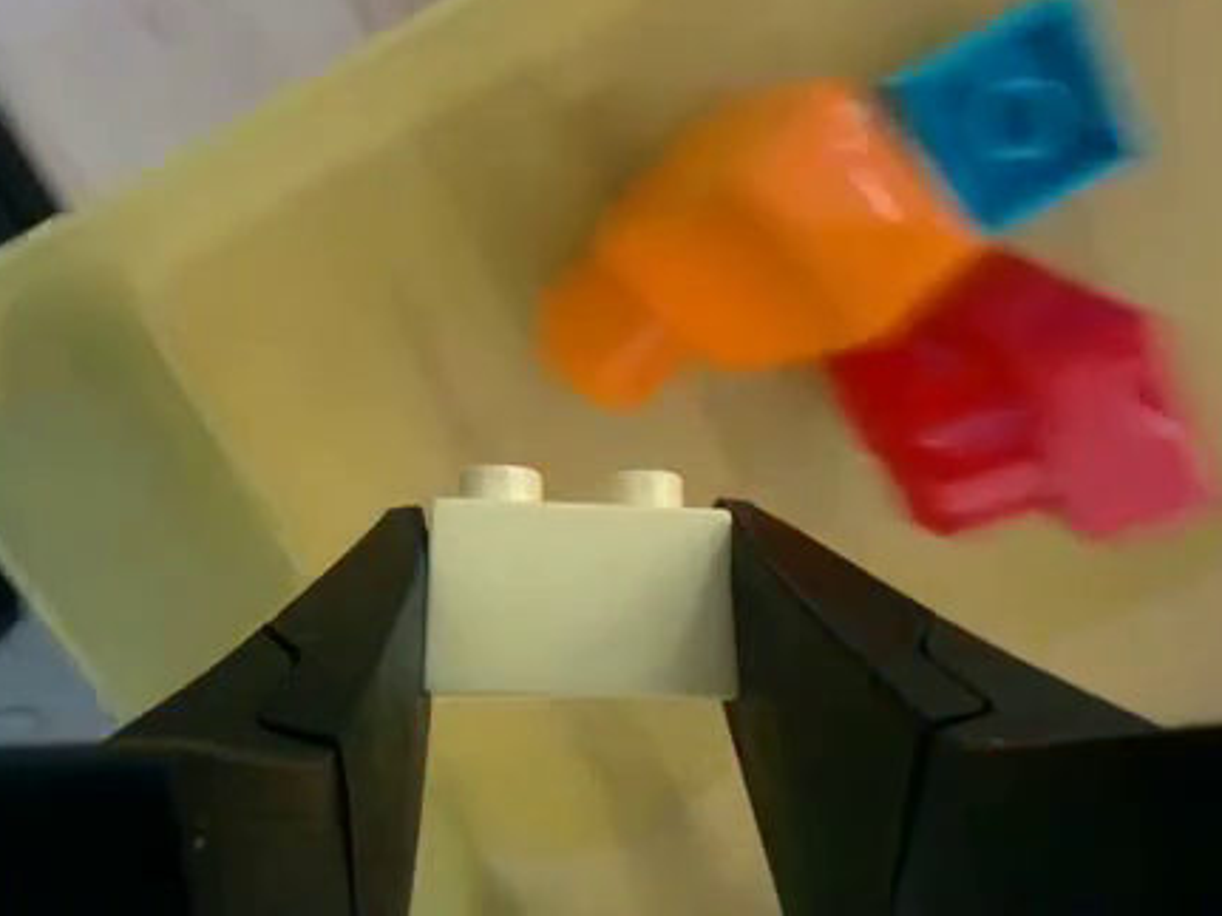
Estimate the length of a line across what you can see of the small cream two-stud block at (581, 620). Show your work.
True size ≈ 2.0 cm
Endpoints: (581, 503), (581, 696)
Size in pixels = 696 - 503 = 193 px
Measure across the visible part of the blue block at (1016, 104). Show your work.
True size ≈ 3.2 cm
Endpoints: (976, 32), (1068, 195)
Size in pixels = √((1068 - 976)² + (195 - 32)²) = 187 px
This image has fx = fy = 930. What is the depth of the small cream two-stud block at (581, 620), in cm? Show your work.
Distance from the camera = focal length × true size / size in pixels = 930 × 2.0 / 193 = 9.6 cm
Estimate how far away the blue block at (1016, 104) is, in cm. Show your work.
Distance from the camera = focal length × true size / size in pixels = 930 × 3.2 / 187 = 15.9 cm
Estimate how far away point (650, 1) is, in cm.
17.4
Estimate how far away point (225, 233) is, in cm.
18.8
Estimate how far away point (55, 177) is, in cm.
18.5
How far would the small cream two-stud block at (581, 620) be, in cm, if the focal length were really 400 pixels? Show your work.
Distance from the camera = focal length × true size / size in pixels = 400 × 2.0 / 193 = 4.1 cm
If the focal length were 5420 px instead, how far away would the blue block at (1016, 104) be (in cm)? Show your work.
Distance from the camera = focal length × true size / size in pixels = 5420 × 3.2 / 187 = 92.7 cm
